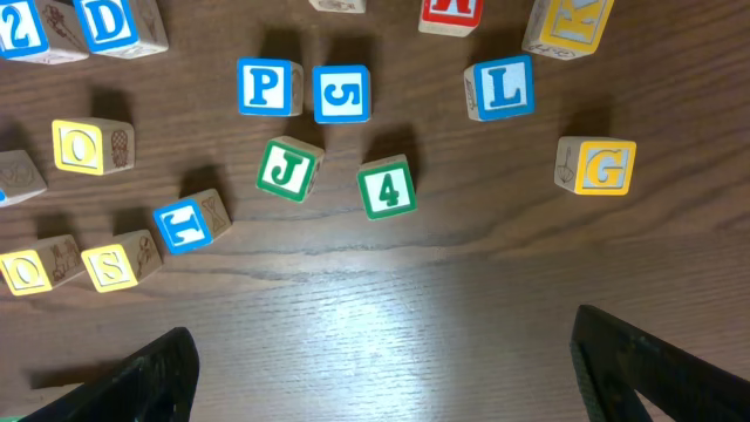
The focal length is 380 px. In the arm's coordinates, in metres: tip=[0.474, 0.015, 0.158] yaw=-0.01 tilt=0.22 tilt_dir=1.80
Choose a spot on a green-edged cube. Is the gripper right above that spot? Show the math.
Green-edged cube: at (293, 158)
Where the gripper would land: (384, 220)
Error right in the image ≈ -0.052 m
Error up in the image ≈ 0.035 m
Image right, in the arm's axes = (cos(yaw), sin(yaw)) = (cos(-0.01), sin(-0.01)) = (1.000, -0.010)
Image up, in the arm's axes = (-sin(yaw), cos(yaw)) = (0.010, 1.000)
Move = error right · image right + error up · image up = -0.052 · (1.000, -0.010) + 0.035 · (0.010, 1.000) = (-0.052, 0.036) m
Goal = tip + move = (0.474, 0.015) + (-0.052, 0.036) = (0.422, 0.051) m
Distance to move = √((-0.052)² + 0.036²) = 0.063 m
Lined up (within 0.02 m)? 0.063 ≥ 0.02, so no
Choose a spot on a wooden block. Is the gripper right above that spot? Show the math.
Wooden block: at (40, 267)
Where the gripper would land: (384, 220)
Error right in the image ≈ -0.226 m
Error up in the image ≈ -0.036 m
Image right, in the arm's axes = (cos(yaw), sin(yaw)) = (cos(-0.01), sin(-0.01)) = (1.000, -0.010)
Image up, in the arm's axes = (-sin(yaw), cos(yaw)) = (0.010, 1.000)
Move = error right · image right + error up · image up = -0.226 · (1.000, -0.010) + (-0.036) · (0.010, 1.000) = (-0.226, -0.034) m
Goal = tip + move = (0.474, 0.015) + (-0.226, -0.034) = (0.248, -0.019) m
Distance to move = √((-0.226)² + (-0.034)²) = 0.229 m
Lined up (within 0.02 m)? 0.229 ≥ 0.02, so no
